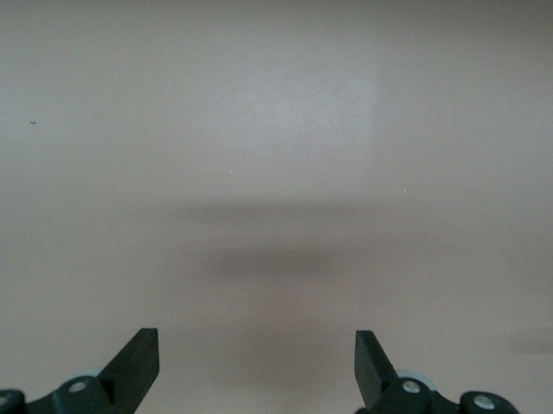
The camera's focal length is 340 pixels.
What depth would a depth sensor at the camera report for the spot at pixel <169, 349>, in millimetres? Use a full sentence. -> From the viewpoint of this photo, the spot at pixel <169, 349> is 586 mm away.
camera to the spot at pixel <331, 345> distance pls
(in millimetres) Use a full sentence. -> In this image, the depth of the spot at pixel <331, 345> is roughly 581 mm.
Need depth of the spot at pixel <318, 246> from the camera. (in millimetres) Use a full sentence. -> The spot at pixel <318, 246> has a depth from the camera of 550 mm.
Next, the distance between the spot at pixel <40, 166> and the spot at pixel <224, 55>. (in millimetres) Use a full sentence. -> Taking depth into account, the spot at pixel <40, 166> and the spot at pixel <224, 55> are 343 mm apart.
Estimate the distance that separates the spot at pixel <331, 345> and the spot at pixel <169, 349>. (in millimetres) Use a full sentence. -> The distance of the spot at pixel <331, 345> from the spot at pixel <169, 349> is about 284 mm.
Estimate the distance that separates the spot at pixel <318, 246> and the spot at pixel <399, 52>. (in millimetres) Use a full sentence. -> The spot at pixel <318, 246> and the spot at pixel <399, 52> are 322 mm apart.
